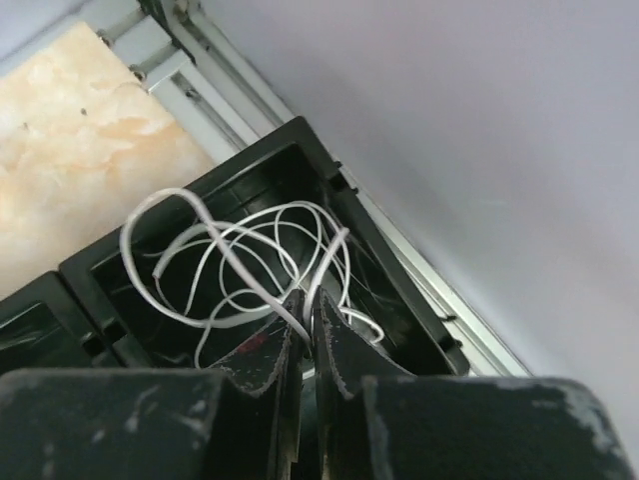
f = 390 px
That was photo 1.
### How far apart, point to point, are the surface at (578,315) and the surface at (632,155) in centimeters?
Roughly 11.5 cm in a straight line.

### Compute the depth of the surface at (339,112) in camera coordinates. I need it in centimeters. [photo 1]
24.4 cm from the camera.

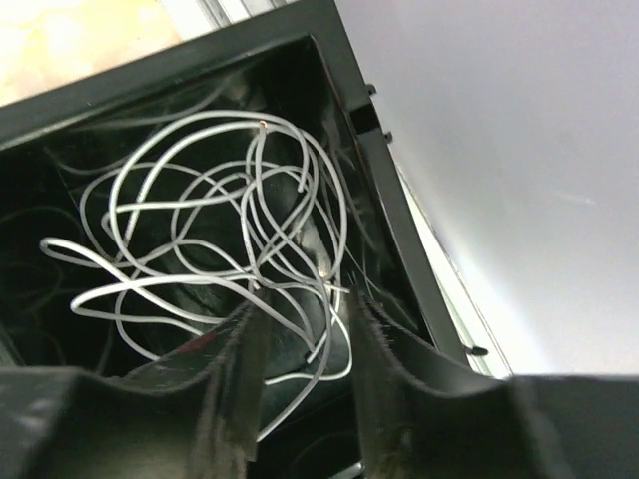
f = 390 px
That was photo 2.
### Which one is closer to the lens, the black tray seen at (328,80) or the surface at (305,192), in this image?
I'd say the black tray seen at (328,80).

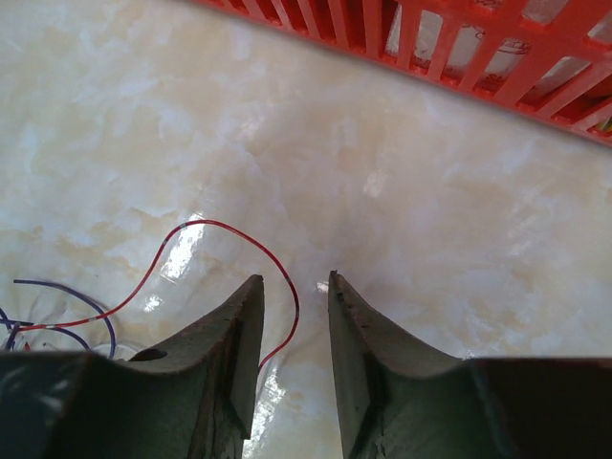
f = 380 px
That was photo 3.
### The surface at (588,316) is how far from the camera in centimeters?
15.7 cm or so.

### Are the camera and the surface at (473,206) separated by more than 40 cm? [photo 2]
no

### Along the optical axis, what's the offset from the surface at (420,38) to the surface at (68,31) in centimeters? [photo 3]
Roughly 7.6 cm farther from the camera.

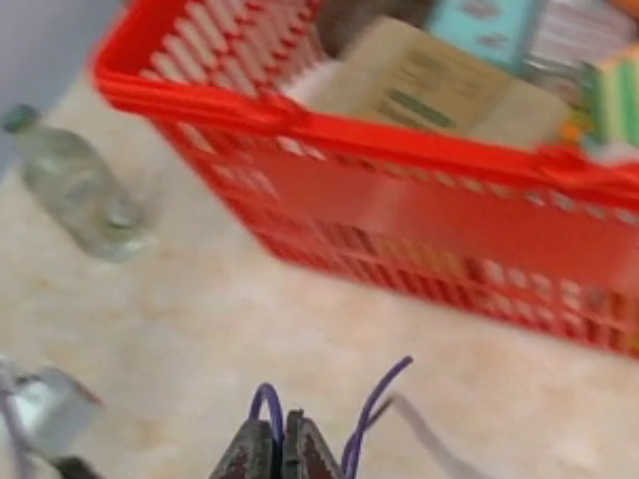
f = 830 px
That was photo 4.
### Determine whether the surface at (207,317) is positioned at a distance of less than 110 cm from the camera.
yes

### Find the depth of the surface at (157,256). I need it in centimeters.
74.1 cm from the camera.

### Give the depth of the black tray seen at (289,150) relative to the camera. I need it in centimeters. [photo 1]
Its depth is about 17.6 cm.

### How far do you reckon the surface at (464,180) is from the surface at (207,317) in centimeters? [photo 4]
approx 31.4 cm

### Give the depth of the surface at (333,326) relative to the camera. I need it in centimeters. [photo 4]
Roughly 64.8 cm.

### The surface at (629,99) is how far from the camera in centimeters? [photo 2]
9.9 cm.

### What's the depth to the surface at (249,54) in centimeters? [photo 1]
Looks like 28.2 cm.

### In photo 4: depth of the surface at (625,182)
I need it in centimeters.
36.4 cm.

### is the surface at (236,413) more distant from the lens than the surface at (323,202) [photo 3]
no

